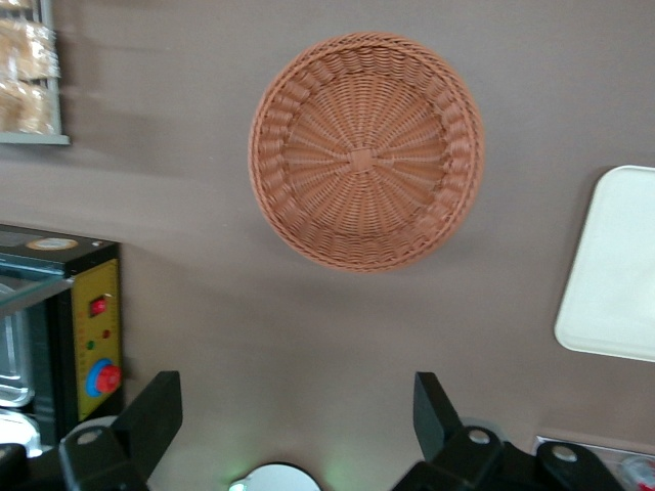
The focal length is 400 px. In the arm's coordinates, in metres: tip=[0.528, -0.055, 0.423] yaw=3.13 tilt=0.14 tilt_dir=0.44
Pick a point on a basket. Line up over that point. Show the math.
Basket: at (366, 151)
Spot straight below the gripper: (356, 222)
Gap right in the image ≈ 0.014 m
Gap up in the image ≈ 0.097 m
Image right, in the arm's axes = (cos(yaw), sin(yaw)) = (cos(3.13), sin(3.13)) = (-1.000, 0.012)
Image up, in the arm's axes = (-sin(yaw), cos(yaw)) = (-0.012, -1.000)
Move = gap right × image right + gap up × image up = 0.014 × (-1.000, 0.012) + 0.097 × (-0.012, -1.000) = (-0.015, -0.097) m
New position = tip + move = (0.528, -0.055) + (-0.015, -0.097) = (0.513, -0.152) m
Length of the move = √((-0.015)² + (-0.097)²) = 0.098 m
Already lined up (within 0.02 m)? 0.098 ≥ 0.02, so no
